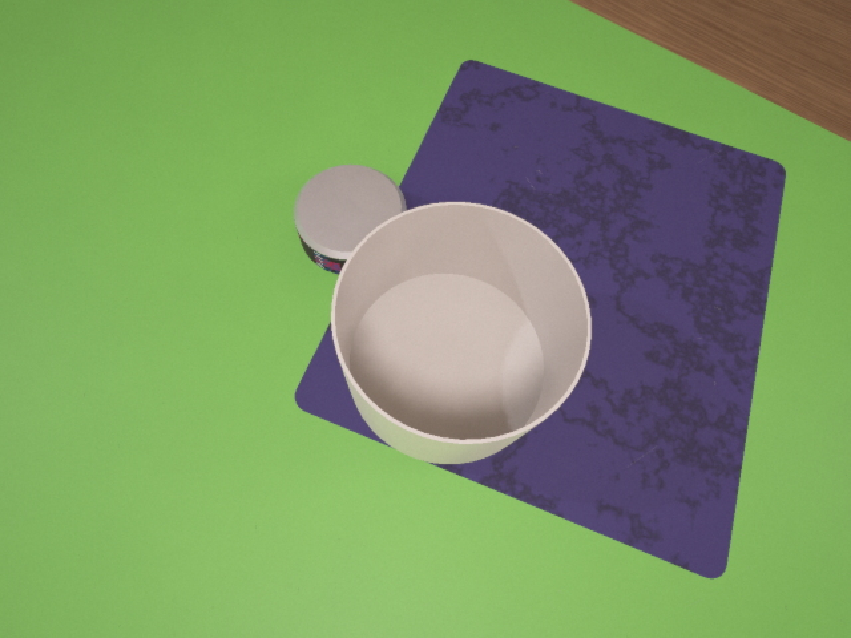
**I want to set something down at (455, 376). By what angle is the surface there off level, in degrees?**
0°

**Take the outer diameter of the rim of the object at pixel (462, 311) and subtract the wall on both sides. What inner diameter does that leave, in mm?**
145 millimetres

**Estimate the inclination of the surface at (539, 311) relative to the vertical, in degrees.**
1°

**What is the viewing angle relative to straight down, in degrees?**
22°

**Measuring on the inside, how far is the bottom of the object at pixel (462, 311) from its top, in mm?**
92 millimetres

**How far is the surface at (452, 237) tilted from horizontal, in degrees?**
89°

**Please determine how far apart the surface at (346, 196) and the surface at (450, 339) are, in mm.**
134 millimetres

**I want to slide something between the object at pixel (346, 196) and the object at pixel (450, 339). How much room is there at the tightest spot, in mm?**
16 millimetres

